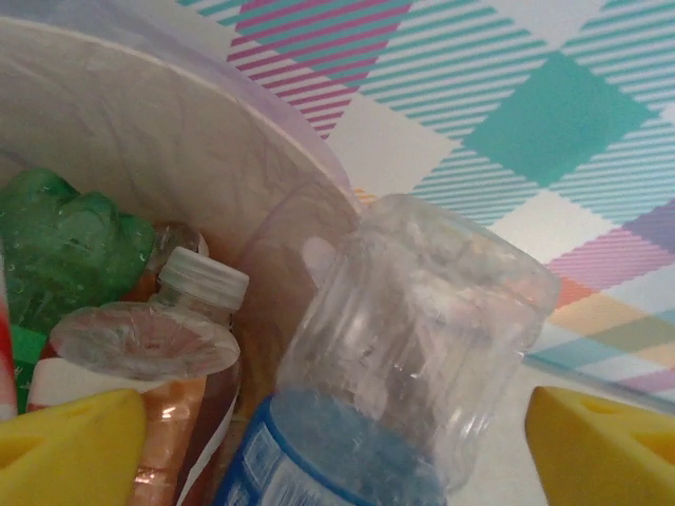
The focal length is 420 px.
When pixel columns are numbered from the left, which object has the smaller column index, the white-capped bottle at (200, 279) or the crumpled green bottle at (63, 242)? The crumpled green bottle.
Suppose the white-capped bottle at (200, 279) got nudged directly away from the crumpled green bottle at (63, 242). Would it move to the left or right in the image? Right.
